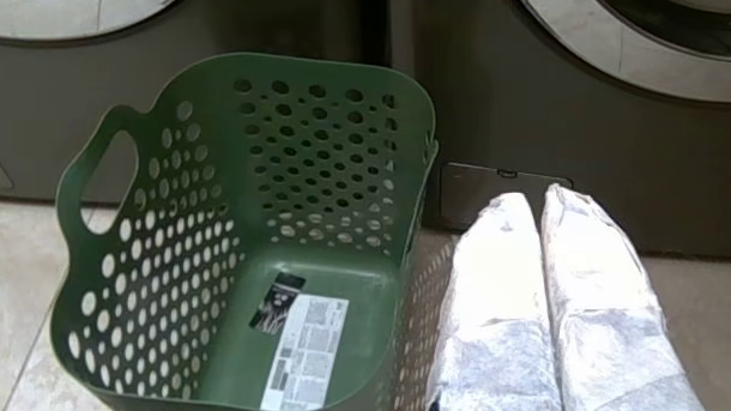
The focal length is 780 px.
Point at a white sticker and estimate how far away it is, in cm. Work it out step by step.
Position in the image: (313, 324)
Opposite edges: (277, 348), (333, 362)
Size in the image = sqrt((333 - 277)**2 + (362 - 348)**2) = 58 px
Physical size ~ 6.9 cm
Distance from the camera = focal length * physical size / size in the image = 780 * 6.9 / 58 = 92.8 cm
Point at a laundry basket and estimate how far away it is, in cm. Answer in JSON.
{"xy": [228, 318], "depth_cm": 94.0}
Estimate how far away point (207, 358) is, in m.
0.89
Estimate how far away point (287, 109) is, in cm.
84.3
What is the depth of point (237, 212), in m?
0.93
